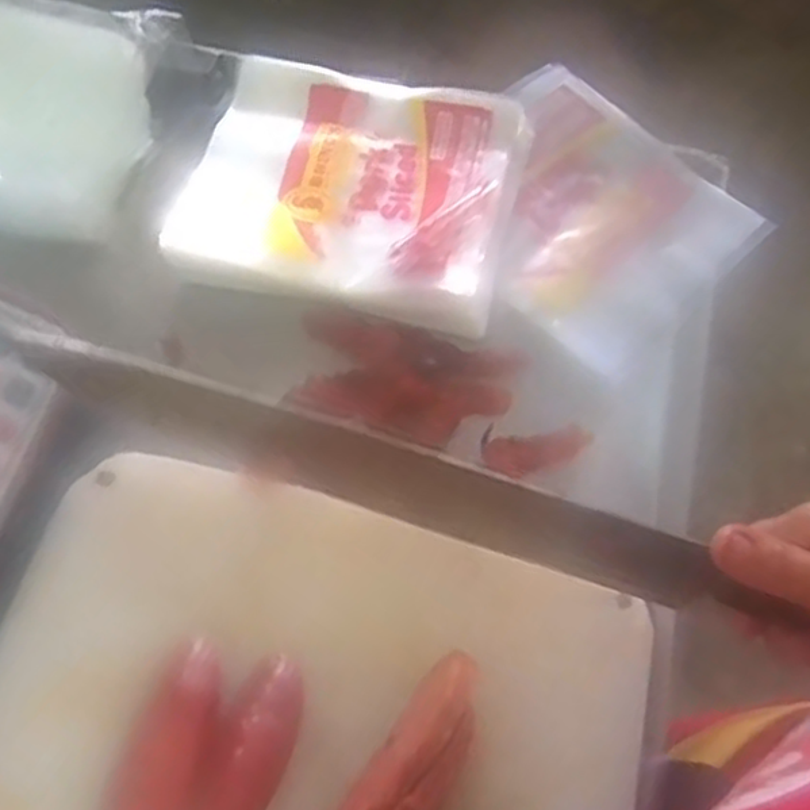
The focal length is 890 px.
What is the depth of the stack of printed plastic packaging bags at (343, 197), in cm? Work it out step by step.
Edges: (168, 208), (493, 281)
True size ≈ 20.3 cm
Size in the image = √((493 - 168)² + (281 - 208)²) = 333 px
Depth = focal length × true size / size in the image = 890 × 20.3 / 333 = 54.3 cm
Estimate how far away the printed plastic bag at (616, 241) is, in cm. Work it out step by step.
Edges: (510, 87), (738, 261)
True size ≈ 18.1 cm
Size in the image = √((738 - 510)² + (261 - 87)²) = 287 px
Depth = focal length × true size / size in the image = 890 × 18.1 / 287 = 56.1 cm
